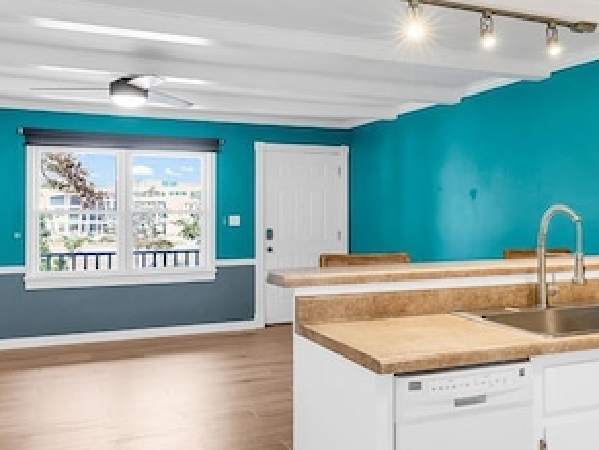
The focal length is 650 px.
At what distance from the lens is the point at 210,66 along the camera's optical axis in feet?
16.3

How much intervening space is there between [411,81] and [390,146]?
1.61 metres

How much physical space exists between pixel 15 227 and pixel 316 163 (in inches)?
127

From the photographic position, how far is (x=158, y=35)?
12.5 ft

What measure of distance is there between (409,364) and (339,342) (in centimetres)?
28

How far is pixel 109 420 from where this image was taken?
4316mm

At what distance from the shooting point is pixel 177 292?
7156 mm

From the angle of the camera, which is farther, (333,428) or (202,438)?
(202,438)

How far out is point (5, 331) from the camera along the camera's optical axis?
6.61m

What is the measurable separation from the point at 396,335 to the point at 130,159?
17.7 feet

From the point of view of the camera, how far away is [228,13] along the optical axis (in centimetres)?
376

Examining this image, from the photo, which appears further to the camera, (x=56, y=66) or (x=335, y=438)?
(x=56, y=66)

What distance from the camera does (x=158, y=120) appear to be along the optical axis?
7.04 m

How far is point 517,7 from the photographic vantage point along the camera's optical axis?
3215mm

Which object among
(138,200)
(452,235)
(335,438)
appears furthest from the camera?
(138,200)

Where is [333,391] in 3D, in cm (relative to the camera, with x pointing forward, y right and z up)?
(209, 12, -53)

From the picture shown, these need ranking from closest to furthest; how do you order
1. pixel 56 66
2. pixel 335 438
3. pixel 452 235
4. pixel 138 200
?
pixel 335 438 → pixel 56 66 → pixel 452 235 → pixel 138 200

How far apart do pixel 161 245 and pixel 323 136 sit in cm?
224

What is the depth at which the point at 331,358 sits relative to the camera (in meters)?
2.11

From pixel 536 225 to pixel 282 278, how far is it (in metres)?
3.09

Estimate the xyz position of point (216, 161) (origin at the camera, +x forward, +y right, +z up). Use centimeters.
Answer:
(728, -89, 71)

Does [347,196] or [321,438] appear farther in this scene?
[347,196]

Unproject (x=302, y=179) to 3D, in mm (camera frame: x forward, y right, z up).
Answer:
(7643, 61, 538)
